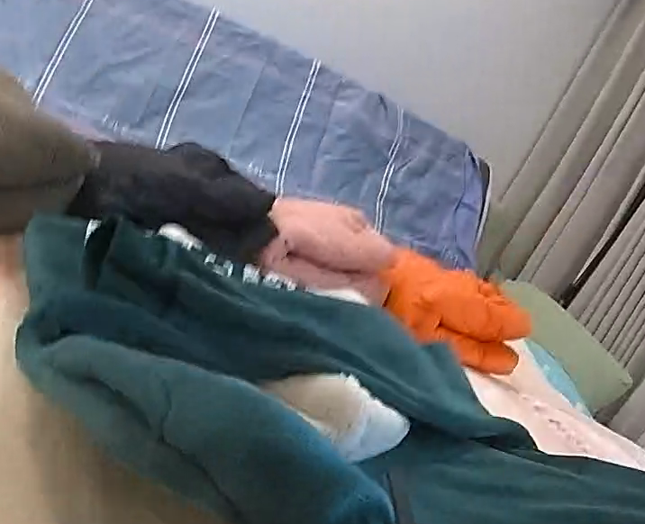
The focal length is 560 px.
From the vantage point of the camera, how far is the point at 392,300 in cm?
75.9

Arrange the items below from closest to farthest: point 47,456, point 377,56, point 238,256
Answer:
point 47,456 < point 238,256 < point 377,56

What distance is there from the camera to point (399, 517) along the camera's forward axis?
88 millimetres

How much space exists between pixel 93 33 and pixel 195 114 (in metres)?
0.322

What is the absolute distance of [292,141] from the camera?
54.70 inches

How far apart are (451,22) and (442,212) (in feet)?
2.102

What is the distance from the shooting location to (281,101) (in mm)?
1388

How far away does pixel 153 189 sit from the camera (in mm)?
556

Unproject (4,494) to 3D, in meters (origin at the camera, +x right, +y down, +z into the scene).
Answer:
(-0.163, 0.111, 0.226)

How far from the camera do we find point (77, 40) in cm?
110.9

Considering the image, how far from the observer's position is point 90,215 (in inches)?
21.16

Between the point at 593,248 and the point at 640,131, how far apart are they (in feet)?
1.469

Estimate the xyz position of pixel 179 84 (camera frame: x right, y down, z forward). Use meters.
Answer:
(-0.336, -0.433, 1.243)

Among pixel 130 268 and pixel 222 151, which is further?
pixel 222 151

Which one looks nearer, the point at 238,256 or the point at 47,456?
the point at 47,456

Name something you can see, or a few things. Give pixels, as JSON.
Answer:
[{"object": "teal fleece sweater", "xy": [242, 423]}]

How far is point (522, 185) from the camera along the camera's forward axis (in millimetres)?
1975

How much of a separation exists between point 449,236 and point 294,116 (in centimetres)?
58.3
